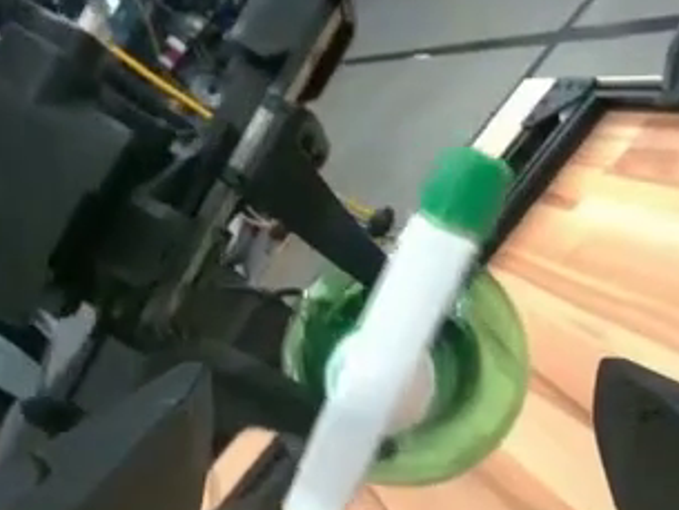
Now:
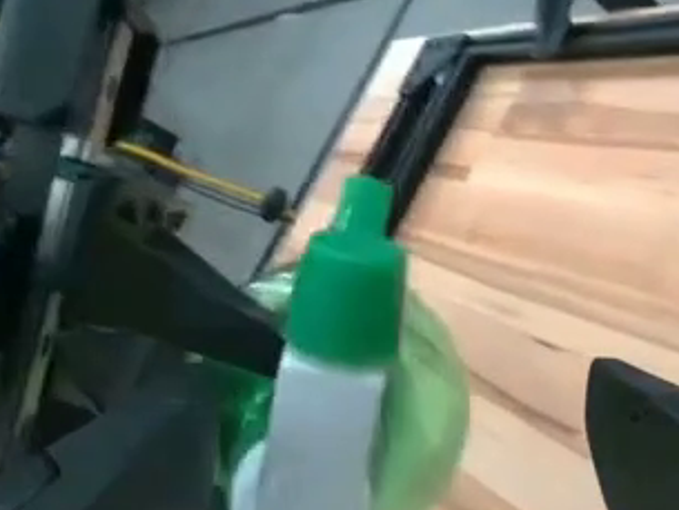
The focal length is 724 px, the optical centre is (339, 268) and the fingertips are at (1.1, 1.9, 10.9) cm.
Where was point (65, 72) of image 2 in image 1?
[297, 28]
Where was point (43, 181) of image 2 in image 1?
[251, 107]
